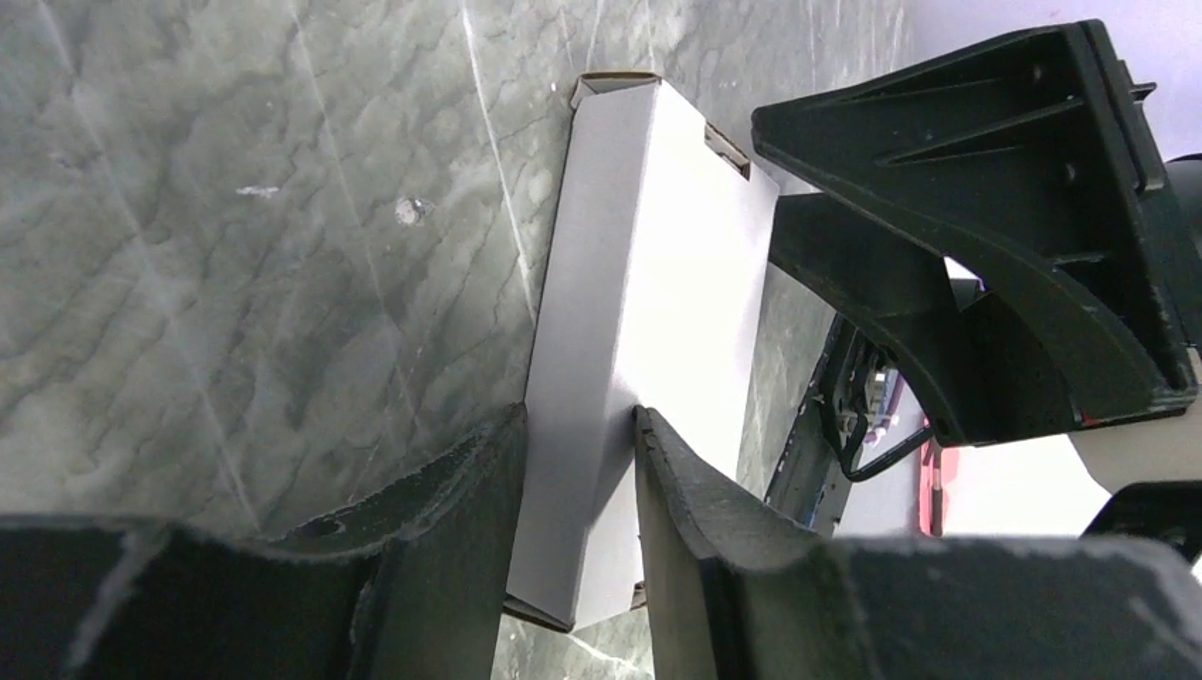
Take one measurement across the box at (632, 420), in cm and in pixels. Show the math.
Actual span ≈ 13.0 cm
Edge pixels: (602, 619), (682, 98)
Span in the image = sqrt((682 - 602)^2 + (619 - 98)^2) = 527 px
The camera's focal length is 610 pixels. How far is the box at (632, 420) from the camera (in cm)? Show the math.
Depth = focal length * actual span / span in the image = 610 * 13.0 / 527 = 15.0 cm
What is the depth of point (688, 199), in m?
0.160
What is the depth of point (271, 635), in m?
0.047
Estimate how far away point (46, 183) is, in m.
0.079
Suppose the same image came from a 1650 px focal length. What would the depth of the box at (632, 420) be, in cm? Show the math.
Depth = focal length * actual span / span in the image = 1650 * 13.0 / 527 = 40.7 cm
